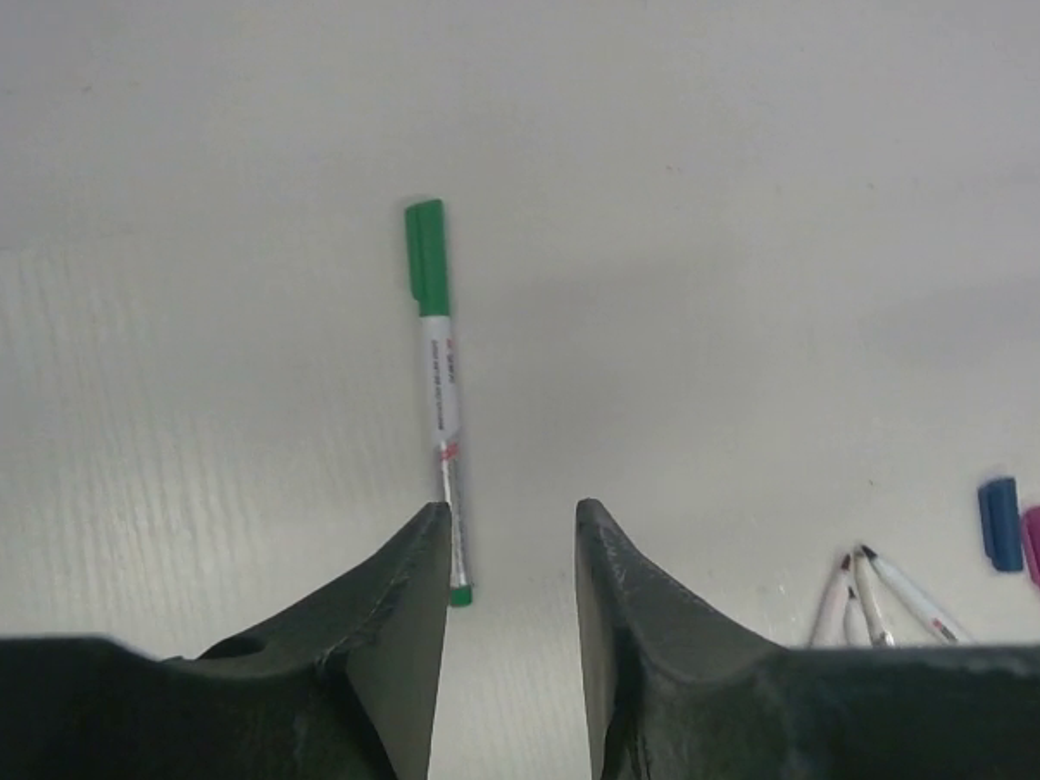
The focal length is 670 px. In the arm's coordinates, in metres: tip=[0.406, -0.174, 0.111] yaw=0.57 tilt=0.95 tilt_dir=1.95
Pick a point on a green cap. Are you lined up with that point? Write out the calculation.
Green cap: pixel (425, 220)
Going straight down, the gripper lands at: (458, 496)
Offset right in the picture ≈ -0.015 m
Offset up in the picture ≈ 0.094 m
Picture right, in the arm's axes = (cos(yaw), sin(yaw)) = (cos(0.57), sin(0.57)) = (0.842, 0.540)
Picture up, in the arm's axes = (-sin(yaw), cos(yaw)) = (-0.540, 0.842)
Move = offset right × picture right + offset up × picture up = -0.015 × (0.842, 0.540) + 0.094 × (-0.540, 0.842) = (-0.063, 0.071) m
New position = tip + move = (0.406, -0.174) + (-0.063, 0.071) = (0.343, -0.103) m
Length of the move = √((-0.063)² + 0.071²) = 0.095 m
Lined up (within 0.02 m)? 0.095 ≥ 0.02, so no
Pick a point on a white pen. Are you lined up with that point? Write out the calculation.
White pen: pixel (933, 620)
Going straight down, the gripper lands at: (458, 496)
Offset right in the picture ≈ 0.201 m
Offset up in the picture ≈ -0.055 m
Picture right, in the arm's axes = (cos(yaw), sin(yaw)) = (cos(0.57), sin(0.57)) = (0.842, 0.540)
Picture up, in the arm's axes = (-sin(yaw), cos(yaw)) = (-0.540, 0.842)
Move = offset right × picture right + offset up × picture up = 0.201 × (0.842, 0.540) + (-0.055) × (-0.540, 0.842) = (0.199, 0.062) m
New position = tip + move = (0.406, -0.174) + (0.199, 0.062) = (0.605, -0.112) m
Length of the move = √(0.199² + 0.062²) = 0.208 m
Lined up (within 0.02 m)? 0.208 ≥ 0.02, so no
